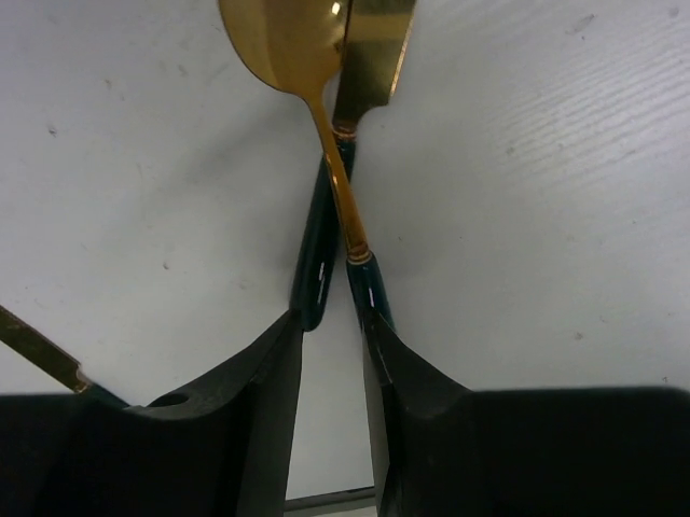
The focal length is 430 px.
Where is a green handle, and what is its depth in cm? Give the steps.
Location: (368, 288)
Endpoints: (354, 299), (385, 291)
Size in the image = sqrt((385 - 354)^2 + (299 - 291)^2) = 32 px
Real size: about 1.2 cm
Distance from the camera = focal length * real size / size in the image = 430 * 1.2 / 32 = 16.1 cm
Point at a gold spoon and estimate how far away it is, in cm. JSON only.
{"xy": [288, 40], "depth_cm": 11.5}
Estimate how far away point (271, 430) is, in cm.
9.0
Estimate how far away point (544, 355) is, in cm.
17.3
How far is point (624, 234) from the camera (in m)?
0.137
